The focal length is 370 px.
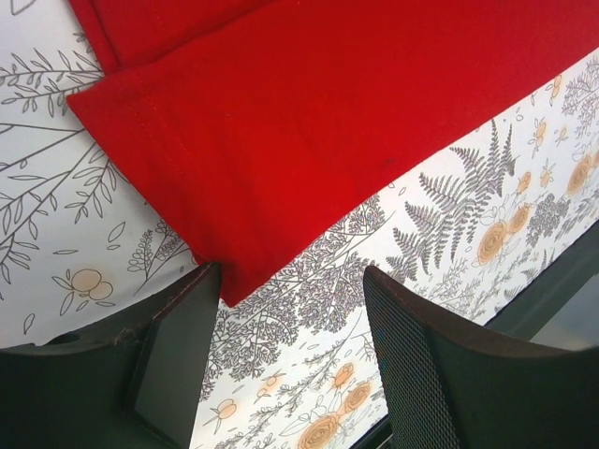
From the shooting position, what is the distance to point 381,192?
212 millimetres

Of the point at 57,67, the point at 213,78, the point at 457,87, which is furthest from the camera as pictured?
the point at 457,87

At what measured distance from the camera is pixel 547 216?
0.368m

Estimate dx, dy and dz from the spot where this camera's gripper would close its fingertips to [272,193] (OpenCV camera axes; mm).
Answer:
(-7, -33, 14)

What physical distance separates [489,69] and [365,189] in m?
0.107

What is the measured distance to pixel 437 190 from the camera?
24.3 centimetres

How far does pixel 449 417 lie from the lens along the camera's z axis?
67 millimetres

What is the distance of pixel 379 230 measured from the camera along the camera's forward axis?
0.225 m

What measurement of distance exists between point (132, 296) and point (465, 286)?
0.280 metres

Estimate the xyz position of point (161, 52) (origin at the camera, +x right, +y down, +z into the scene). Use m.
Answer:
(-0.044, -0.058, 0.121)

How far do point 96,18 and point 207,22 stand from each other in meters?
0.035

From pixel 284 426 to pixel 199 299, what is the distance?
174mm

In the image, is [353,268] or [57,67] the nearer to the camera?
[57,67]

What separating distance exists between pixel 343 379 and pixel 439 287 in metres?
0.107

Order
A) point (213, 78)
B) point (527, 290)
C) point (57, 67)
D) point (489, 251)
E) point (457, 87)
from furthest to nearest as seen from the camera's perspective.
point (527, 290) > point (489, 251) > point (457, 87) > point (213, 78) > point (57, 67)

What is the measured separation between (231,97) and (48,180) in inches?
2.72

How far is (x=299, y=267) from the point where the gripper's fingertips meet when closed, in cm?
5.1

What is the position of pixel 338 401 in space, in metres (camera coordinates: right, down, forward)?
(0.035, 0.132, 0.277)

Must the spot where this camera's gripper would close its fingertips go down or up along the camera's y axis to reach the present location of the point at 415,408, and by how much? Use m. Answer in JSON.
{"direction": "down", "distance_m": 0.024}

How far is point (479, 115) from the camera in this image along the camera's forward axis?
22.2cm

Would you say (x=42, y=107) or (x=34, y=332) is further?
(x=34, y=332)

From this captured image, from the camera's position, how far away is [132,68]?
0.386ft

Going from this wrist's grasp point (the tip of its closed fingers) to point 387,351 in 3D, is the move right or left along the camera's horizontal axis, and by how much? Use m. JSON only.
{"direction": "right", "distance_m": 0.030}

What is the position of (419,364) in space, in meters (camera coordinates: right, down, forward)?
(0.029, 0.031, 0.082)

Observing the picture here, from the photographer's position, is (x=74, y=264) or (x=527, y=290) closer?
(x=74, y=264)

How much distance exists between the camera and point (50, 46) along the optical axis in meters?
0.106

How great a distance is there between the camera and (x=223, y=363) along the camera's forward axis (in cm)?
19.5
